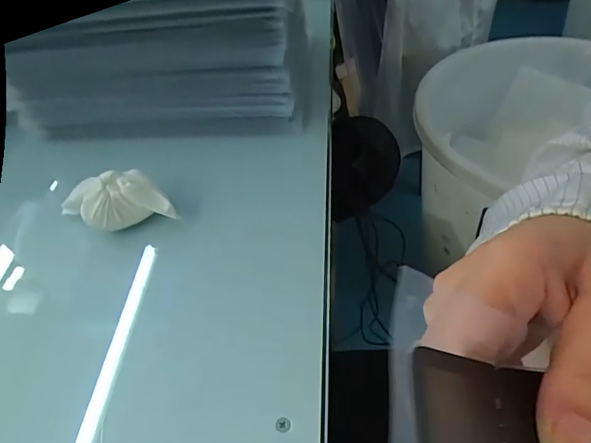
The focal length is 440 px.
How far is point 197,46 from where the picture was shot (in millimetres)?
381

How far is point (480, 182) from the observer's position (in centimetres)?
67.6

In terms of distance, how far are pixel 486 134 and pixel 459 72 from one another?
188 mm

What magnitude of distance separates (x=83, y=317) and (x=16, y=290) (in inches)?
8.23

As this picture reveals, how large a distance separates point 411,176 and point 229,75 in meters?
0.994

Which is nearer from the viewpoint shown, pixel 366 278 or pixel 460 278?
pixel 460 278

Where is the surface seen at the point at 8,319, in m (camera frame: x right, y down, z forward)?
(-0.844, 0.288, 1.306)

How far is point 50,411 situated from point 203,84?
1.276 meters

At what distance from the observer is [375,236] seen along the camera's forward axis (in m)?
0.749

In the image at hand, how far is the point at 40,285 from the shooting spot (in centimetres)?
136.8

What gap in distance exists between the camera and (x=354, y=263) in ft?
3.095

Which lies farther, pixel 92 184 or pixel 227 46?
pixel 227 46

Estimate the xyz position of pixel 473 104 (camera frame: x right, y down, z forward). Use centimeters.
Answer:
(37.8, -24.9, 94.3)

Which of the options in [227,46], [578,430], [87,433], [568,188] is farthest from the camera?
[87,433]

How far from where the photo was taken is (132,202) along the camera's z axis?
1.133ft

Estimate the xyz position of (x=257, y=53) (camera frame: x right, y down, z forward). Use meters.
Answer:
(-0.032, -0.142, 0.377)

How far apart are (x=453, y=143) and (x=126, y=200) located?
0.820 meters

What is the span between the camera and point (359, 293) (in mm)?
973

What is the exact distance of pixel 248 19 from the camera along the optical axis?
36.3 centimetres

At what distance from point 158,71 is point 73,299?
1200 millimetres

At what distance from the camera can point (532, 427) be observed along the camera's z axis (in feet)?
0.464

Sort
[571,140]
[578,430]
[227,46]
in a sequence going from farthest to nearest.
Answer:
[227,46], [571,140], [578,430]
